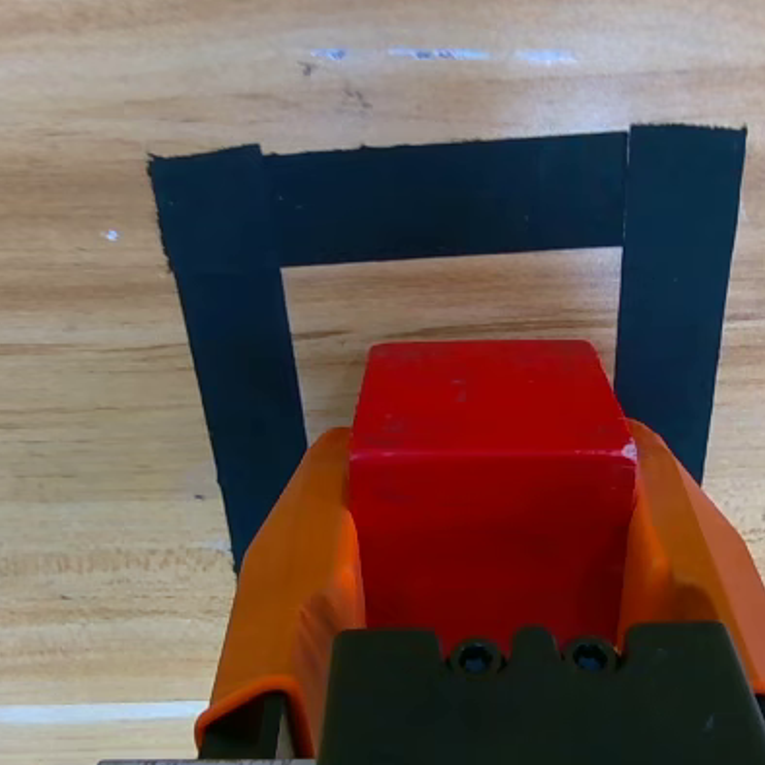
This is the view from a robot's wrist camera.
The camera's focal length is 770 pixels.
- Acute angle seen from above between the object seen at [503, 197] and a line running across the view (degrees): 6
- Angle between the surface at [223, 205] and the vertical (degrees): 90
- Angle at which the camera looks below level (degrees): 65
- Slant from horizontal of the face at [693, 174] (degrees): 0
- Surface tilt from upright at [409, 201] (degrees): 90
